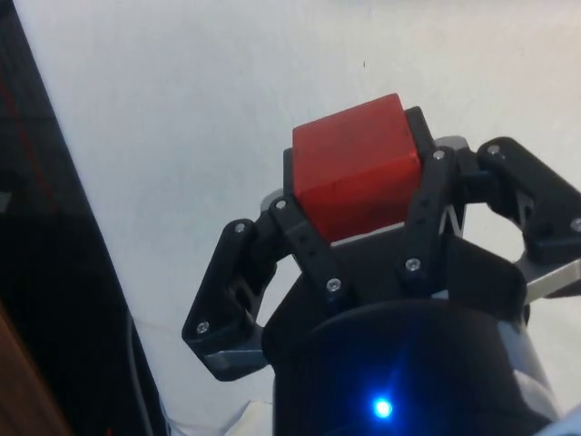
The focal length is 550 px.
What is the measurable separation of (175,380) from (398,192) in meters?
0.682

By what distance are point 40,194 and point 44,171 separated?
9.3 centimetres

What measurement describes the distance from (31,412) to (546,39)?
931 millimetres

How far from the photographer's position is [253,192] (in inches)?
22.22

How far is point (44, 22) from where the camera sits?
466mm

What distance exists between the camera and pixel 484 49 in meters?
0.454

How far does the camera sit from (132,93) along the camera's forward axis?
1.648ft

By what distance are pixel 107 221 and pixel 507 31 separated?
433 millimetres

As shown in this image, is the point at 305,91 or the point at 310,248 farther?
the point at 305,91

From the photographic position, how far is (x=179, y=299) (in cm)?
68.0

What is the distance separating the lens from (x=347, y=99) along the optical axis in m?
0.490

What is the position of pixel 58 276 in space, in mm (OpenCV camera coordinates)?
(-658, 137, 1565)

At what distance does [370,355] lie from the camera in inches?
4.43

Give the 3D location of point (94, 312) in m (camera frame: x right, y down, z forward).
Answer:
(-0.509, 0.219, 1.433)

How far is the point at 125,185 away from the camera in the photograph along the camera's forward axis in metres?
0.571

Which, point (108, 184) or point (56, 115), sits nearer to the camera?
point (56, 115)

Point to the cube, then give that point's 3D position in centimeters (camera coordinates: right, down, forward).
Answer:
(356, 167), at (2.1, -2.0, 18.1)

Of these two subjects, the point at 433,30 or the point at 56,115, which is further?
the point at 56,115
